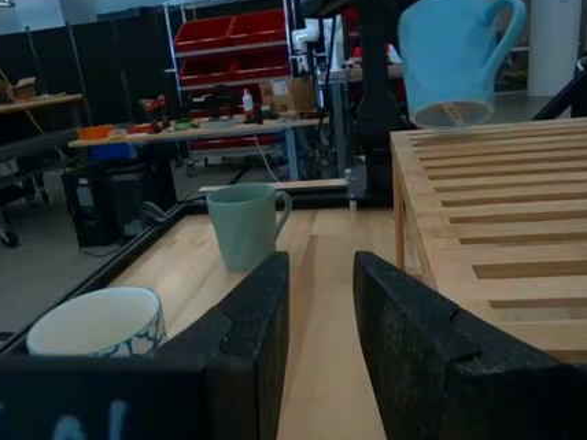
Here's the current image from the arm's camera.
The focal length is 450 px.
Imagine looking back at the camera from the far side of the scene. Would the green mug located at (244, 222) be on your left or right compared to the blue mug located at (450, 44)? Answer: right
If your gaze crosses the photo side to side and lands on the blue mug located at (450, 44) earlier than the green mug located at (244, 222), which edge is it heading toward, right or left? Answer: left
